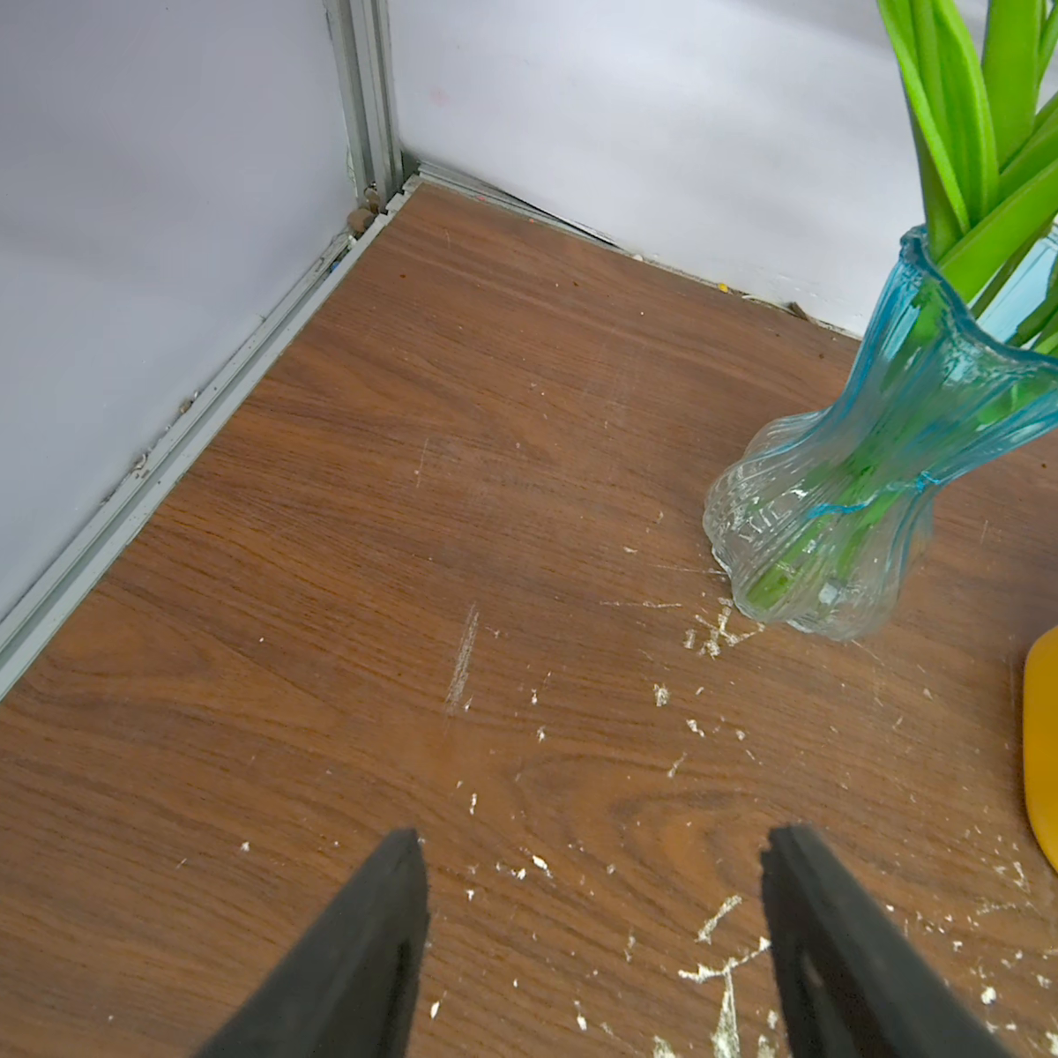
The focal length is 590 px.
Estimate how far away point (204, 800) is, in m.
0.26
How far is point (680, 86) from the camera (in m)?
0.40
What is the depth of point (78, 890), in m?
0.23
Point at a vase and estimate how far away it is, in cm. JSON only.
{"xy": [821, 523], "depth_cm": 27.7}
